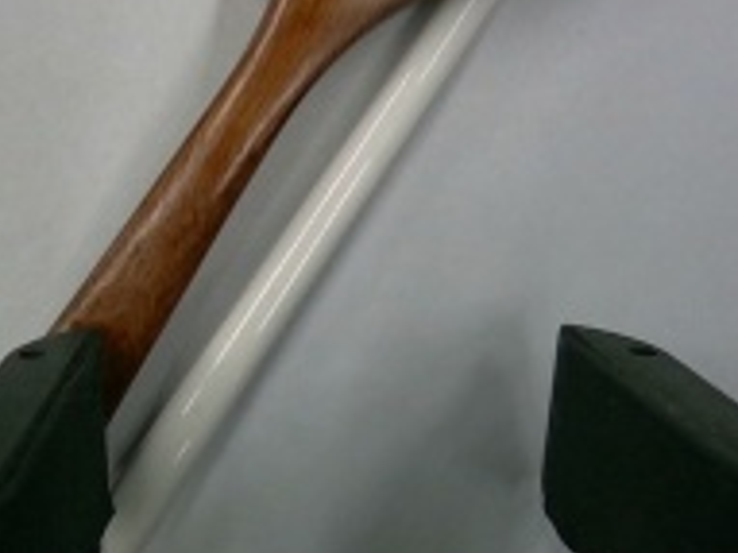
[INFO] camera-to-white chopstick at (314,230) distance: 0.114 m.
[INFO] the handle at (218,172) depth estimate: 0.105 m.
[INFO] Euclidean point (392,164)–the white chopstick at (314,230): 0.014 m.
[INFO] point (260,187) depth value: 0.114 m.
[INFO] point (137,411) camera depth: 0.110 m.
